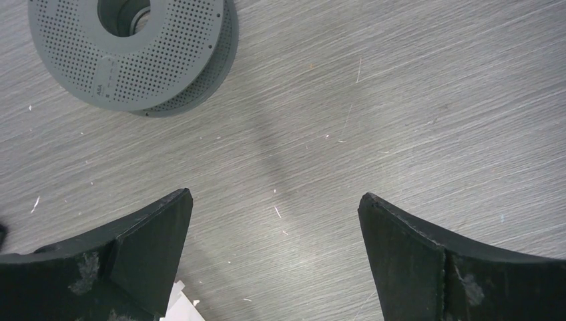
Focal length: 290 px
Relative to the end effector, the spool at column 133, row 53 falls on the left.
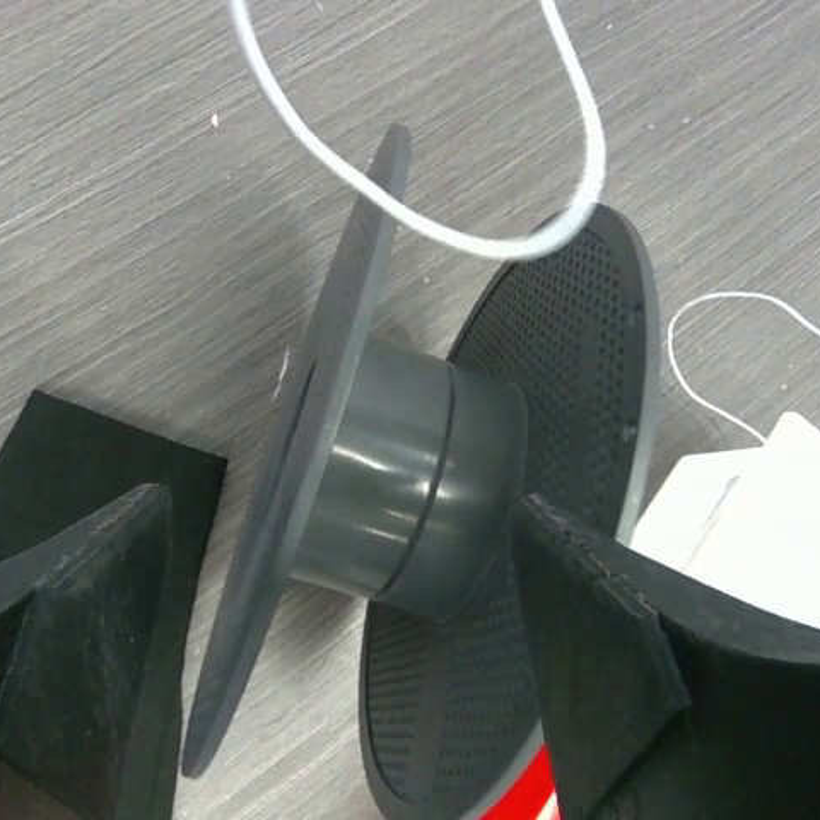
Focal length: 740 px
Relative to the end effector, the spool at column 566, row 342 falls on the right.
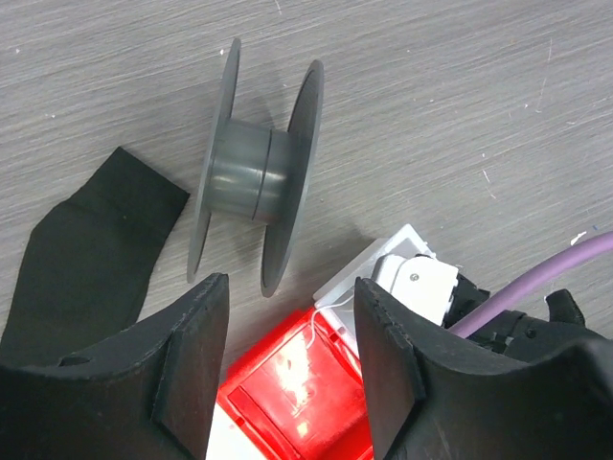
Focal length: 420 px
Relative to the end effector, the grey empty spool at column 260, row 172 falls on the left.
